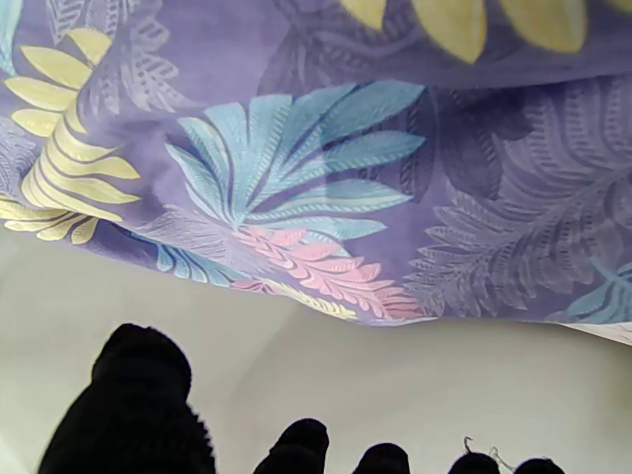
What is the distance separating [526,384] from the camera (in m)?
0.52

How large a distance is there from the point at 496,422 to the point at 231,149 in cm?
52.6

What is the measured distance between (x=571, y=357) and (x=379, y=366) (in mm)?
237

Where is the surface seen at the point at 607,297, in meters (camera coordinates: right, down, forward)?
(0.101, 0.021, 0.147)

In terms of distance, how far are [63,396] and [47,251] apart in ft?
0.91

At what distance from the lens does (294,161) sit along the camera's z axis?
0.426 feet

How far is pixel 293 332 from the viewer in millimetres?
622

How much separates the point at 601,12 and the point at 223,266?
0.672ft

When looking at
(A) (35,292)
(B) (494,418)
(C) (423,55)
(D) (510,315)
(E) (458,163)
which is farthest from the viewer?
(A) (35,292)

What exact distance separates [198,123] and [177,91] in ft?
0.09

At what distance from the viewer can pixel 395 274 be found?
150mm

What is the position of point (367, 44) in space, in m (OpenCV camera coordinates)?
(0.010, -0.035, 0.084)

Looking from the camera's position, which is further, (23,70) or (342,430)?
(342,430)

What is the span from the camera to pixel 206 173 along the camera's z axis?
0.14m

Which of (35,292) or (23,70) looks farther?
(35,292)

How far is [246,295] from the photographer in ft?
2.15

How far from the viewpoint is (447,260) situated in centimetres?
13.8

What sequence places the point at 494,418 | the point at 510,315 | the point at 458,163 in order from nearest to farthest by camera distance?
1. the point at 458,163
2. the point at 510,315
3. the point at 494,418

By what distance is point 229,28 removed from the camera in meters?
0.09

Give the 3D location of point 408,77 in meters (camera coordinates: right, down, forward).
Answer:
(0.018, -0.031, 0.089)

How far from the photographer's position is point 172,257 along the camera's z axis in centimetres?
27.0

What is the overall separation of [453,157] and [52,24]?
111 mm

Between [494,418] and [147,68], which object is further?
[494,418]
